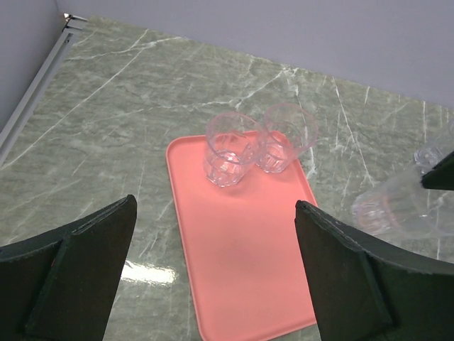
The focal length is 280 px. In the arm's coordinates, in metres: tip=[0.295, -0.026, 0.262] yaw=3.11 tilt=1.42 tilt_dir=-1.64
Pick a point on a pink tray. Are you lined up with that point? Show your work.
Pink tray: at (250, 289)
Going straight down, the gripper lands at: (177, 282)
Gap right in the picture ≈ 0.096 m
Gap up in the picture ≈ -0.006 m
Picture right, in the arm's axes = (cos(yaw), sin(yaw)) = (cos(3.11), sin(3.11)) = (-1.000, 0.032)
Picture up, in the arm's axes = (-sin(yaw), cos(yaw)) = (-0.032, -1.000)
Move = gap right × picture right + gap up × picture up = 0.096 × (-1.000, 0.032) + (-0.006) × (-0.032, -1.000) = (-0.096, 0.009) m
Target = tip + move = (0.295, -0.026) + (-0.096, 0.009) = (0.199, -0.017) m
Distance to move = √((-0.096)² + 0.009²) = 0.096 m
Lined up (within 0.02 m)? 0.096 ≥ 0.02, so no
